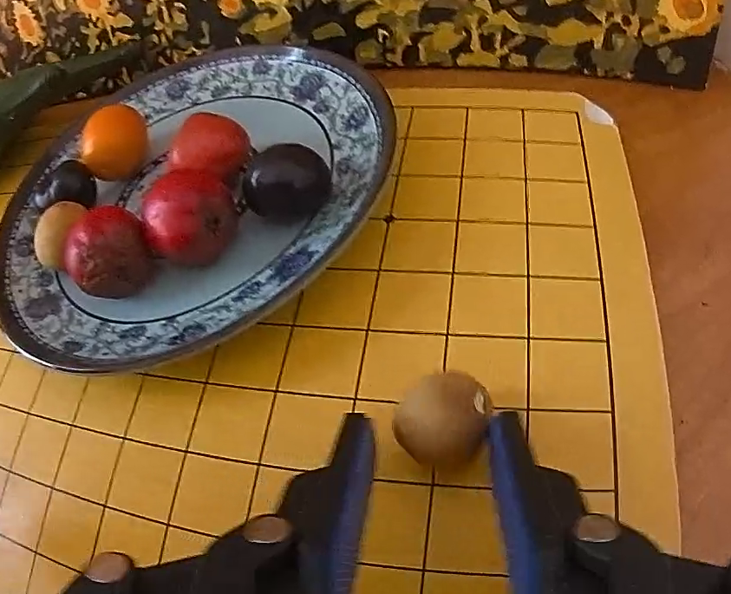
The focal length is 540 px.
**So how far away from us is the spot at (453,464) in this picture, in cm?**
12.5 centimetres.

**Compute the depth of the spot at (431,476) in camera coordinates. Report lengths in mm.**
130 millimetres.

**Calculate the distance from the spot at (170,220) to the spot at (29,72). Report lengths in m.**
0.177 metres.

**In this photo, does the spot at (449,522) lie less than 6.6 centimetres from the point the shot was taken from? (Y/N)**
N.

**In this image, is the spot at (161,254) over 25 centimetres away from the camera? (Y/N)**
N.

